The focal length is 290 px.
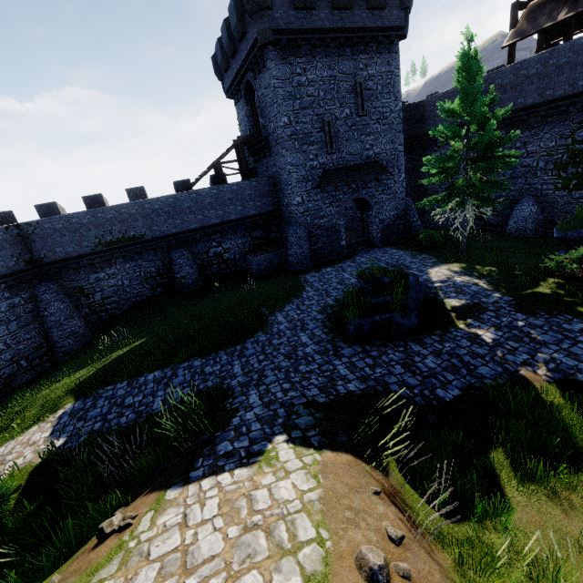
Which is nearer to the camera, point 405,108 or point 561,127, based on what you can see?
point 561,127

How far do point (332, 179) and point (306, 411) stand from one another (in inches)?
692

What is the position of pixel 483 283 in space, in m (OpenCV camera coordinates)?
(8.81, -0.36, 13.39)

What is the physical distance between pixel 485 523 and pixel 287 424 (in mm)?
3673

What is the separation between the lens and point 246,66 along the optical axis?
20.0 meters

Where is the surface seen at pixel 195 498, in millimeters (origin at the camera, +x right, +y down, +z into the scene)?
(-1364, 2941, 4137)

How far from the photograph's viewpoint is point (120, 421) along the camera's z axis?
9188mm

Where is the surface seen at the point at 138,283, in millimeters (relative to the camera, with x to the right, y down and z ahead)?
(-11066, -562, 21141)

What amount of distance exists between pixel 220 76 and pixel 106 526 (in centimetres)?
3030

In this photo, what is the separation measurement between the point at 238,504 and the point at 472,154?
2699 cm

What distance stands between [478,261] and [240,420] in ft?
51.0

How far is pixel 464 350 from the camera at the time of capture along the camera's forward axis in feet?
30.5

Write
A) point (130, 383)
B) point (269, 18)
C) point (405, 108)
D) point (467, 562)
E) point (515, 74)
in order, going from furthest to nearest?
point (405, 108)
point (515, 74)
point (269, 18)
point (130, 383)
point (467, 562)

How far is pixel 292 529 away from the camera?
11.1 feet

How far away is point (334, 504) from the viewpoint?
3.80 m

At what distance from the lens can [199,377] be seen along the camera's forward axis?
10.6 meters

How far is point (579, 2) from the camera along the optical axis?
15.0m

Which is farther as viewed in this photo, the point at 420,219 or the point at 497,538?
the point at 420,219

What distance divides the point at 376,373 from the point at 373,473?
3.95m

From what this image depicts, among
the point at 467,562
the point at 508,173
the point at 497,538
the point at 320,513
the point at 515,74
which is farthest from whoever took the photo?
the point at 508,173

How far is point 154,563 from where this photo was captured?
320 cm

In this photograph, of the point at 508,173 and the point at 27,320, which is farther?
the point at 508,173

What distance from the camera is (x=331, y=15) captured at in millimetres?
17609
